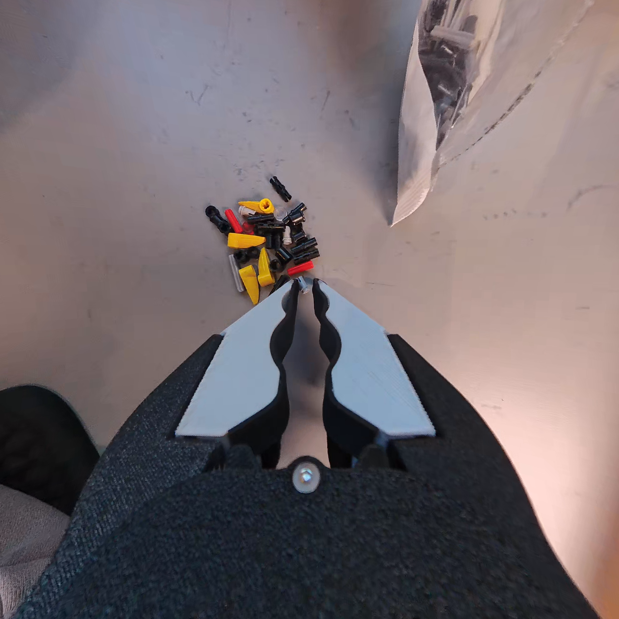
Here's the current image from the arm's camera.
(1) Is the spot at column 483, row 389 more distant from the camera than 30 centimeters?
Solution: Nope
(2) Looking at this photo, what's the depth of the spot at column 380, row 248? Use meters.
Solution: Around 0.153 meters
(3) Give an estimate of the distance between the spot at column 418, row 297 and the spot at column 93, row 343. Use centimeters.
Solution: Around 21.0 centimeters
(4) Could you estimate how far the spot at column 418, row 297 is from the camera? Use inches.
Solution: Around 6.0 inches
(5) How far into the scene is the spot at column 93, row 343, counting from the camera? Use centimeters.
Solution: Around 17.2 centimeters
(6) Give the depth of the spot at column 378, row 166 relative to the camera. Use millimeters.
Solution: Around 153 millimeters
